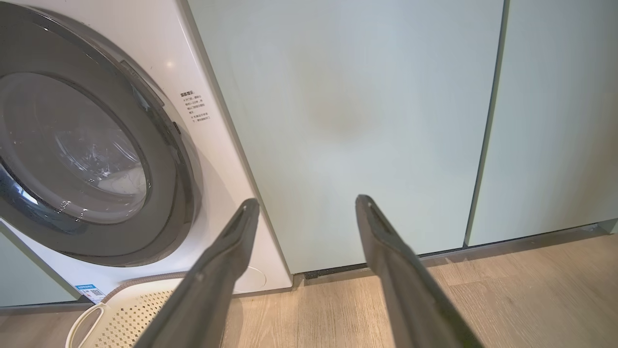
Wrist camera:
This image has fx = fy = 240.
In this image, the depth of pixel (x=257, y=277) is roughly 58.6 cm.
Pixel (x=132, y=78) and pixel (x=454, y=289) are 75.1 cm apart.
By my estimate, pixel (x=454, y=289) is 54.9 cm from the camera.
